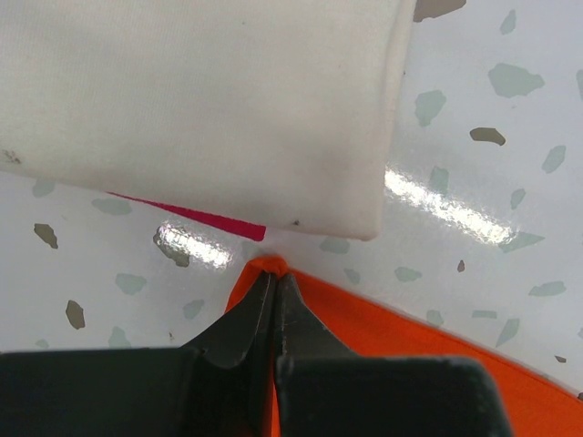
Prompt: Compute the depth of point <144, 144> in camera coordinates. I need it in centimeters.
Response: Estimated at 9.1 cm.

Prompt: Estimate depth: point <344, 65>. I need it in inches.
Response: Roughly 3.6 in from the viewpoint.

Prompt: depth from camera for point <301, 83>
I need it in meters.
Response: It's about 0.093 m away.

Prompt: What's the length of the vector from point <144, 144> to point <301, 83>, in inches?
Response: Approximately 1.7 in.

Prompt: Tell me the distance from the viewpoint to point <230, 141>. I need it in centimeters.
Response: 9.4 cm, roughly.

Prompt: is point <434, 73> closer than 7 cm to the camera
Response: no

